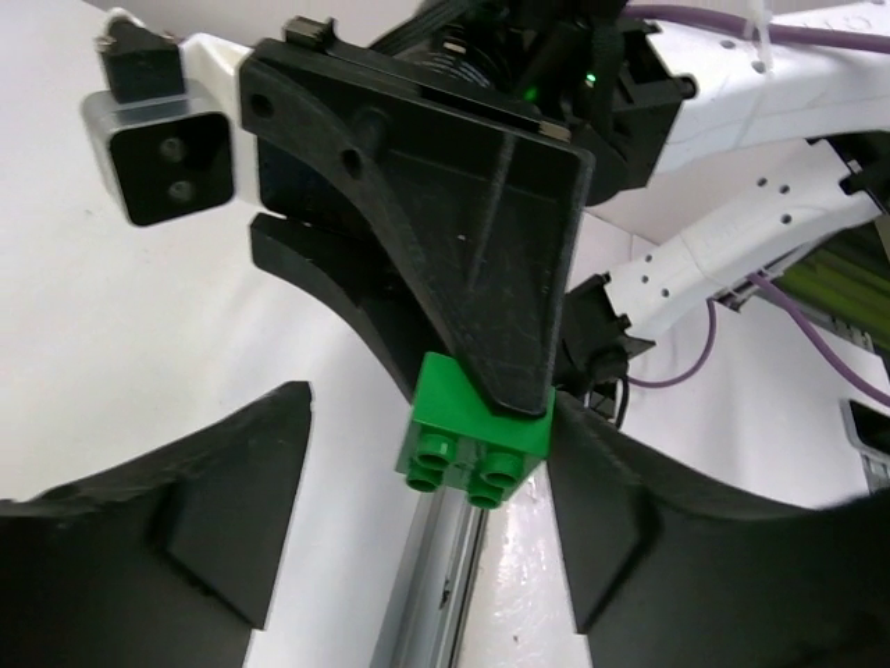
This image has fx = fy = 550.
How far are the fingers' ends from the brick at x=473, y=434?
0.03 m, roughly.
